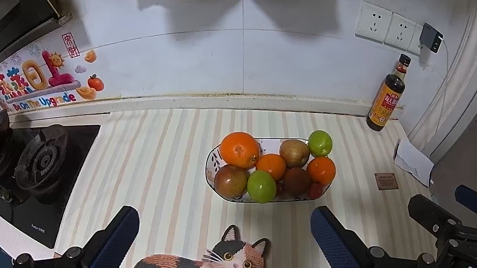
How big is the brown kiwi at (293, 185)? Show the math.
True size ≈ 5.7 cm
Endpoints: (288, 195), (302, 169)
Size in the image = √((302 − 288)² + (195 − 169)²) = 30 px
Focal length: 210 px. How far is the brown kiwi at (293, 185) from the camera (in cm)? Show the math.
Distance = focal length × true size ÷ size in the image = 210 × 5.7 ÷ 30 = 39.9 cm
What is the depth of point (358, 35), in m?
0.36
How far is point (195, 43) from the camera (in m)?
0.44
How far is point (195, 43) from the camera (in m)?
0.44
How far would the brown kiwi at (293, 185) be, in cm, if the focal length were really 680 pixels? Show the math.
Distance = focal length × true size ÷ size in the image = 680 × 5.7 ÷ 30 = 129.2 cm
